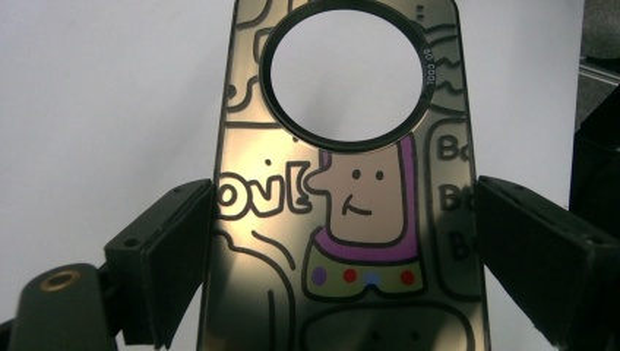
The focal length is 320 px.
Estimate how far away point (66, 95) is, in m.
0.197
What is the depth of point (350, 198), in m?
0.086
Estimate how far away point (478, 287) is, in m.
0.080
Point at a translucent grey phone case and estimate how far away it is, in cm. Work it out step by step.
Location: (345, 266)
Edge pixels: (215, 175), (473, 175)
Size in pixels = 473 - 215 = 258 px
Real size ≈ 7.2 cm
Depth = focal length · real size / size in pixels = 320 · 7.2 / 258 = 8.9 cm
